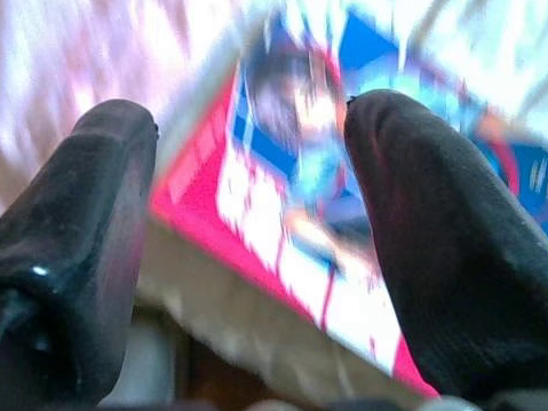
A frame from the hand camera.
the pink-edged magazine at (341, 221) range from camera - 236 mm
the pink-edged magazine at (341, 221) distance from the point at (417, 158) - 166 mm
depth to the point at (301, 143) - 229 mm
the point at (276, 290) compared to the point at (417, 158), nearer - the point at (417, 158)
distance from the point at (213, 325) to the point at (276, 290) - 39 mm
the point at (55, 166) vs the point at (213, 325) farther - the point at (213, 325)
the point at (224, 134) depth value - 226 mm
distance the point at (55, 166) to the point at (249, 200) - 168 mm
